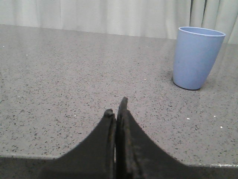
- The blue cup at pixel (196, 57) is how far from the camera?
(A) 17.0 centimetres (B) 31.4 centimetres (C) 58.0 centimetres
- B
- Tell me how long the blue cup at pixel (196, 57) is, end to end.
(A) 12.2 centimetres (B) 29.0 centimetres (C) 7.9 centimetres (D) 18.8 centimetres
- A
